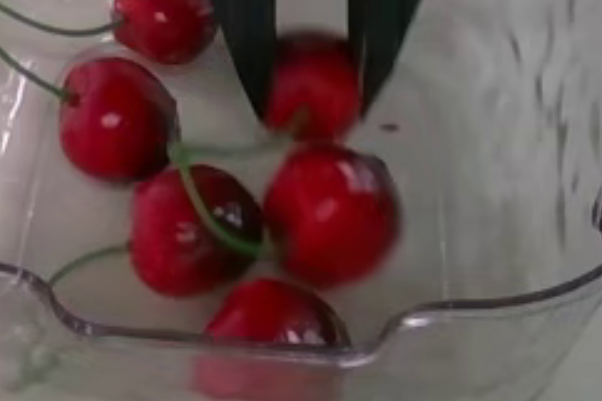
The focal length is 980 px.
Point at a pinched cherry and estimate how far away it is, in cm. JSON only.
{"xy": [332, 210], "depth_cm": 20.5}
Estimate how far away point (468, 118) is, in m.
0.25
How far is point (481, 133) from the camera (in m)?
0.25
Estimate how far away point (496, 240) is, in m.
0.23
